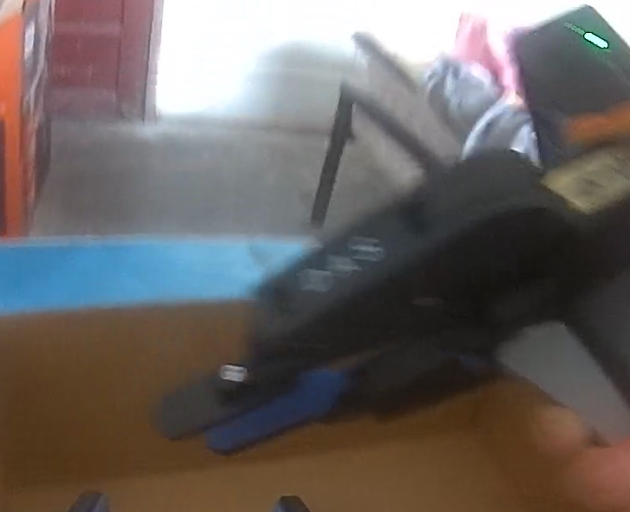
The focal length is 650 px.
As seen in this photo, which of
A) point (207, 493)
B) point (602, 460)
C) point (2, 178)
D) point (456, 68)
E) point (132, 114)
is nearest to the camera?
point (602, 460)

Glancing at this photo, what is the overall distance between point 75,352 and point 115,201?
1331 mm

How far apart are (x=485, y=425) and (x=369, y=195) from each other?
145.1 centimetres

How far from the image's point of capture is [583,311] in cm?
16.9

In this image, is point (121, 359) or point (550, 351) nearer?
point (550, 351)

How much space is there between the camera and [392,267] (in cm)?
16.1

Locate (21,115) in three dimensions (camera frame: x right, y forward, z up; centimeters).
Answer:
(-54.0, 112.9, 28.2)

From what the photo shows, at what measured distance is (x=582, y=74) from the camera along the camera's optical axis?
0.179 metres

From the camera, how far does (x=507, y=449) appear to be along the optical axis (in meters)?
0.360

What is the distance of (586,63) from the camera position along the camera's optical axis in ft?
0.588

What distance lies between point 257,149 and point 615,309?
6.073 feet

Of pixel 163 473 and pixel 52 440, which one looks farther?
pixel 163 473

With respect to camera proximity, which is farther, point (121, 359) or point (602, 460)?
point (121, 359)

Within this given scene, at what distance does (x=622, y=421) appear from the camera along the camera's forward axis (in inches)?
6.25

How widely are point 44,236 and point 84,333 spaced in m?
1.192

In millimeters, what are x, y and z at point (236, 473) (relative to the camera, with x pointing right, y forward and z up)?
(-39, 324, -112)

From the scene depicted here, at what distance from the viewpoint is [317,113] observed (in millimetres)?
2183

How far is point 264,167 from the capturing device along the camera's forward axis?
6.125 ft

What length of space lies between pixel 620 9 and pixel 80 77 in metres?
2.047

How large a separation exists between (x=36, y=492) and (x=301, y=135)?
6.286 ft

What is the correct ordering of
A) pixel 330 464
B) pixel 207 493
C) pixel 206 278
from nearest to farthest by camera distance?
pixel 207 493, pixel 330 464, pixel 206 278

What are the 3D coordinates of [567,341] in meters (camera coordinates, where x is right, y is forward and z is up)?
(0.070, 0.171, -0.021)

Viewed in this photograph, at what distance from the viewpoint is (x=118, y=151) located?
1.772 meters
